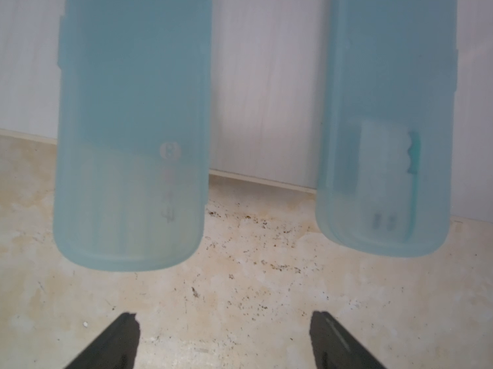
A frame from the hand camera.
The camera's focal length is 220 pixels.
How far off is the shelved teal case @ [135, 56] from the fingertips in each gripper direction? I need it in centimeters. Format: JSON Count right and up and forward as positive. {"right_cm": -5.0, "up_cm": 9.4, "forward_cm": 7.3}
